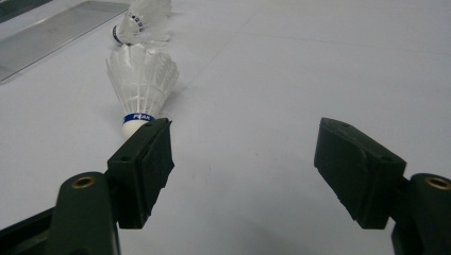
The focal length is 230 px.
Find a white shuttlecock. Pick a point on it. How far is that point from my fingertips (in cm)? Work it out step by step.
Where the fingertips would meet: at (243, 140), depth ≈ 11.2 cm
White shuttlecock: at (143, 71), depth ≈ 18.6 cm
Ahead = object depth − fingertip depth = 18.6 − 11.2 = 7.4 cm
Right of the fingertips ≈ -7.5 cm
Down from the fingertips ≈ -5.1 cm
Straight-line distance = √(ahead² + right² + down²) = √(7.4² + (-7.5)² + (-5.1)²) = 11.7 cm
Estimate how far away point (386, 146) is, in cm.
16.0
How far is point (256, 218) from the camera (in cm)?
13.7
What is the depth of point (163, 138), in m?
0.087
